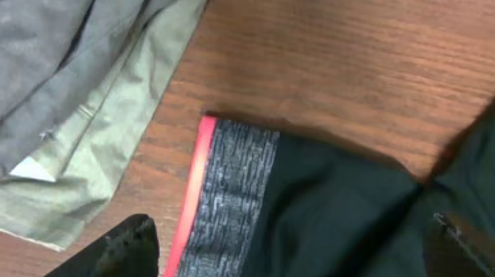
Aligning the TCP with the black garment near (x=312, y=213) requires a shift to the right.
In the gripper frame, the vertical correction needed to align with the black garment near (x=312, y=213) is 11 centimetres down.
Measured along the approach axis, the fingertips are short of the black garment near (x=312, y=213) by 12 centimetres.
